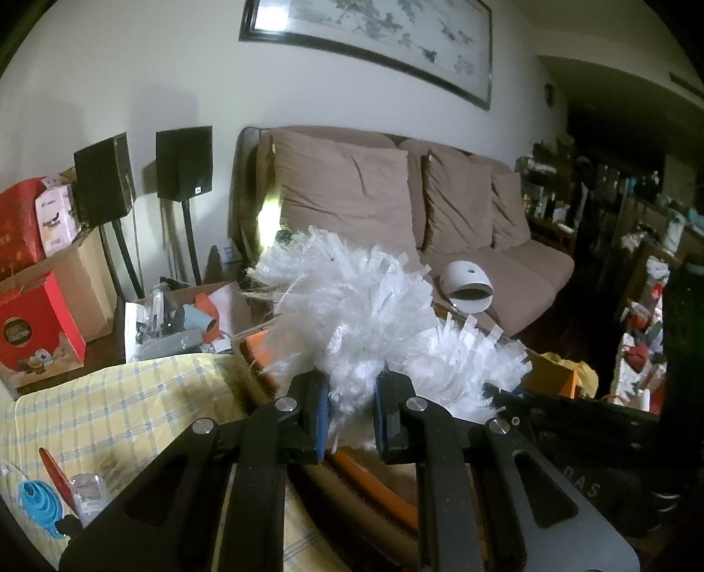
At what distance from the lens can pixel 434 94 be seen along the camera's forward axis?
3.975ft

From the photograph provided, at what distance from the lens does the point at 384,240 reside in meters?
0.921

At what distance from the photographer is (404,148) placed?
42.51 inches

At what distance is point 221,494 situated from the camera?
5.0 centimetres

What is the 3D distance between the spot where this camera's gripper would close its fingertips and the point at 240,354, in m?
0.165

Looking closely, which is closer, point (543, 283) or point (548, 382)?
point (548, 382)

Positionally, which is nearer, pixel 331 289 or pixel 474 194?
pixel 331 289

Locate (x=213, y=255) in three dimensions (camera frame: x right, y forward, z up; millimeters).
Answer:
(-548, 991, 110)

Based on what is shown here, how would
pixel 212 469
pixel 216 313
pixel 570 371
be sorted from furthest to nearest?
pixel 216 313 > pixel 570 371 > pixel 212 469

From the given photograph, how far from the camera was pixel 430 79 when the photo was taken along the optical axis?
1.151 meters

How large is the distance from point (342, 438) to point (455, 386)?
0.061 m

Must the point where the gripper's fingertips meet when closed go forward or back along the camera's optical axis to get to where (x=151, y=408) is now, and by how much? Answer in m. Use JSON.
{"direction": "forward", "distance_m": 0.092}

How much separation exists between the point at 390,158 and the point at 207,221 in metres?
0.748

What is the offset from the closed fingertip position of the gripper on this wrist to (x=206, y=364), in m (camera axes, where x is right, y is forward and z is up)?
(-0.180, 0.167, -0.069)

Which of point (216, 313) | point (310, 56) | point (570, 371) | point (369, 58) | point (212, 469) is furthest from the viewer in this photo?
point (369, 58)

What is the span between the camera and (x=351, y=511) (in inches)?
6.15

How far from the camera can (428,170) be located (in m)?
1.094

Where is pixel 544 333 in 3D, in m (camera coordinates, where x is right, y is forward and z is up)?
(1.300, 1.451, -0.337)

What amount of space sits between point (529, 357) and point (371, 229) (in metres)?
0.694

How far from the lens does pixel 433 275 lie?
99.8 cm

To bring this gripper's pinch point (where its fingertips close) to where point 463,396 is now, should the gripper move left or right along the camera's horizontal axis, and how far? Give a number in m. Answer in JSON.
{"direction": "right", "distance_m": 0.058}

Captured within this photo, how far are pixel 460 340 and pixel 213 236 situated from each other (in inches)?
41.24

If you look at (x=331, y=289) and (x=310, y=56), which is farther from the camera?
(x=310, y=56)

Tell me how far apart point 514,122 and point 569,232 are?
3.654ft

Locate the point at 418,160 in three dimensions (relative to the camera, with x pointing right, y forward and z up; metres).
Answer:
(0.303, 1.091, 0.540)

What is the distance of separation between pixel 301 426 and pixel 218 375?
0.263m

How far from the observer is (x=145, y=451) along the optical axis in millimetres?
176
